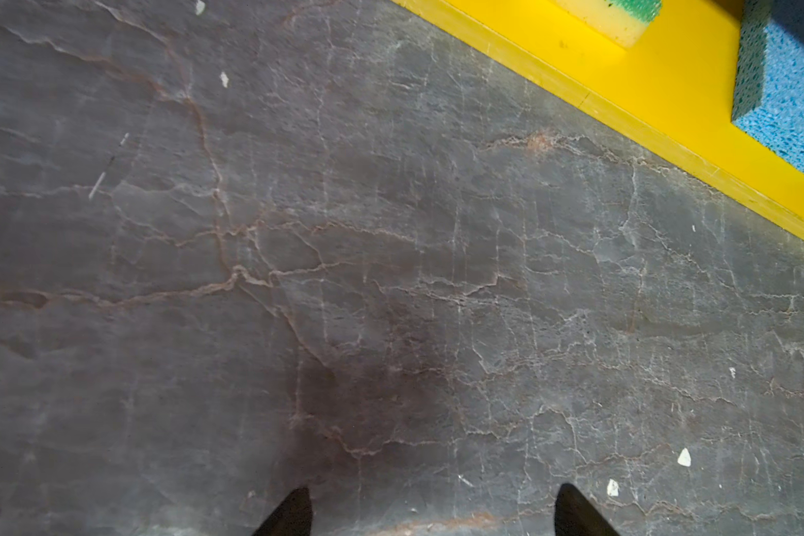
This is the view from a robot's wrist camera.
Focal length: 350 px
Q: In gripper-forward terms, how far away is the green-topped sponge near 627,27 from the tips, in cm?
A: 15.7 cm
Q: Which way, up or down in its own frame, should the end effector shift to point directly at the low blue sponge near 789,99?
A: Up
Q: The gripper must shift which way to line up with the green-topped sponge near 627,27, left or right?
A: Right
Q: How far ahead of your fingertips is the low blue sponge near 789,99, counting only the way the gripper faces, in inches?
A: 6.7 in
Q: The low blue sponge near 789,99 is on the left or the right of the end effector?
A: Right
